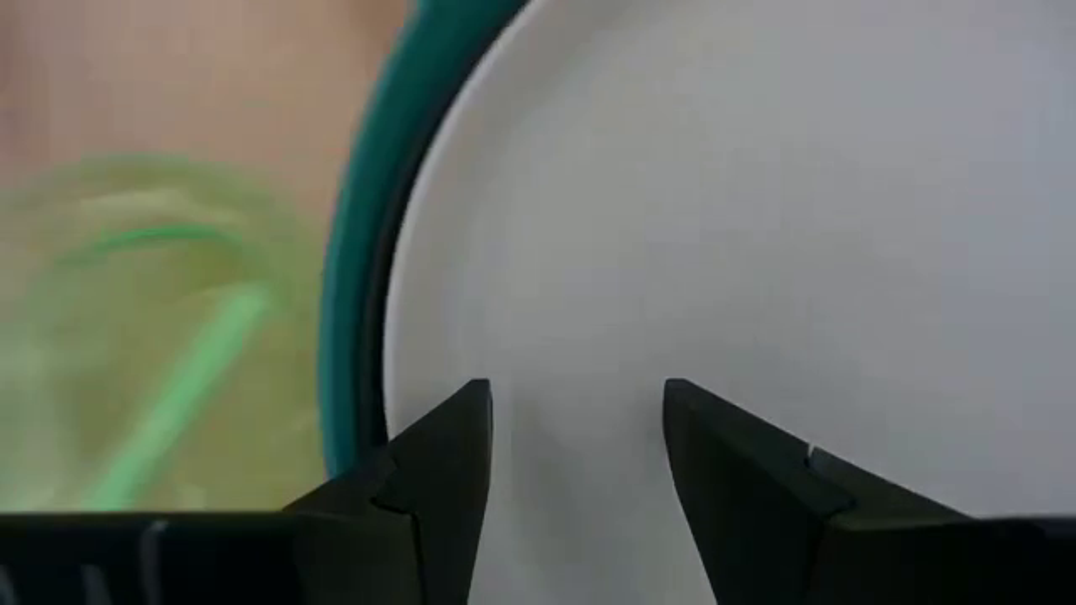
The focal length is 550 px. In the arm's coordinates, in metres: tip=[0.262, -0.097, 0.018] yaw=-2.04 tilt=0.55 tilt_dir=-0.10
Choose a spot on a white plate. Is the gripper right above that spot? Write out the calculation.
White plate: pixel (675, 200)
Where the gripper would land: (594, 396)
Error right in the picture ≈ 0.019 m
Error up in the picture ≈ 0.044 m
Picture right, in the arm's axes = (cos(yaw), sin(yaw)) = (cos(-2.04), sin(-2.04)) = (-0.452, -0.892)
Picture up, in the arm's axes = (-sin(yaw), cos(yaw)) = (0.892, -0.452)
Move = error right · picture right + error up · picture up = 0.019 · (-0.452, -0.892) + 0.044 · (0.892, -0.452) = (0.031, -0.037) m
New position = tip + move = (0.262, -0.097) + (0.031, -0.037) = (0.293, -0.134) m
Length of the move = √(0.031² + (-0.037)²) = 0.048 m
Lined up (within 0.02 m)? 0.048 ≥ 0.02, so no
